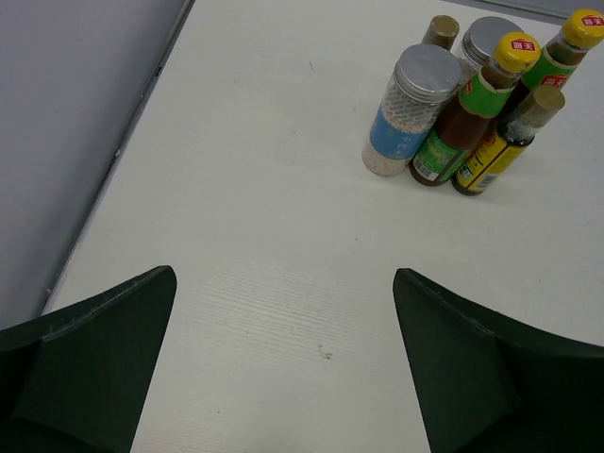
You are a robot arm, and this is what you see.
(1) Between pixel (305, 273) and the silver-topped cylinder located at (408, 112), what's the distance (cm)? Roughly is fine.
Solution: 19 cm
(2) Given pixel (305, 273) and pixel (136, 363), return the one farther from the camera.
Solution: pixel (305, 273)
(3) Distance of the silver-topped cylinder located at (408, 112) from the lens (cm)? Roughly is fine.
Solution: 33 cm
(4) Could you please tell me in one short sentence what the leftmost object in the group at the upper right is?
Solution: It is a clear cylindrical container with a silver lid and a blue label.
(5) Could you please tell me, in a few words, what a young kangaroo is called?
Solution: A joey
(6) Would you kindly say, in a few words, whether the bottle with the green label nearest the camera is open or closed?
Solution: Closed, with its cap on
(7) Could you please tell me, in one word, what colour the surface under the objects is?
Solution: White
